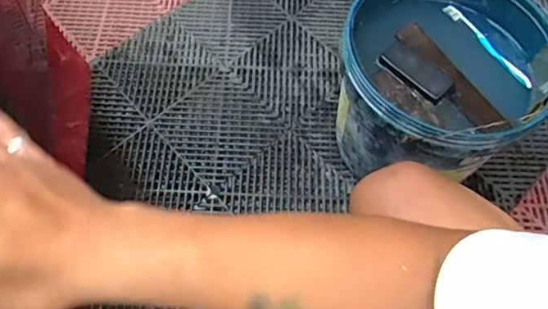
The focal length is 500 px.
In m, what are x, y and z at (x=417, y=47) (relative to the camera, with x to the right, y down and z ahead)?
(0.230, -0.171, 0.785)

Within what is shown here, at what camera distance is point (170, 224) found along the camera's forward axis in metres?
0.33

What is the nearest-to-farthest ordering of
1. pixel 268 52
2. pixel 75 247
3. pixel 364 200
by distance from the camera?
pixel 75 247
pixel 364 200
pixel 268 52

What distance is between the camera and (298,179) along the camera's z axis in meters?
0.97

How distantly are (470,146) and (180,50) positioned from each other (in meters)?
0.67

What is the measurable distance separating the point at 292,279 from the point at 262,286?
19 millimetres

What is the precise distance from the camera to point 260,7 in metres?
1.15

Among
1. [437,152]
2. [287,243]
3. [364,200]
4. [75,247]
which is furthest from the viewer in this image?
[437,152]

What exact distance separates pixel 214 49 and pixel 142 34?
166 millimetres

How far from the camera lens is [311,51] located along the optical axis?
3.582 feet

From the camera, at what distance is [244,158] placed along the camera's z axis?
0.98m

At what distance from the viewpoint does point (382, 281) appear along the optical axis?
13.20 inches

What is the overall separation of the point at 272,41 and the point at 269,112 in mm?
182

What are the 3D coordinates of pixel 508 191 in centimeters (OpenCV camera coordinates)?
(45.1, 6.8, 97.2)

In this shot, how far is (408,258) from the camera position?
341 millimetres

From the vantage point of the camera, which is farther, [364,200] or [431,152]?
[431,152]

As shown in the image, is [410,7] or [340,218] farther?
[410,7]

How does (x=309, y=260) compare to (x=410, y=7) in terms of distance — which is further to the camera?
(x=410, y=7)

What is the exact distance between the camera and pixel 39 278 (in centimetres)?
30.0

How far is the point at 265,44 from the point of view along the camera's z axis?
1097 mm

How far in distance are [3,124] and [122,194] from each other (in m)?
0.60

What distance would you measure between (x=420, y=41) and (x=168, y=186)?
529mm

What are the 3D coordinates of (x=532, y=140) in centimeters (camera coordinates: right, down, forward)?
(52.8, -3.0, 101.8)
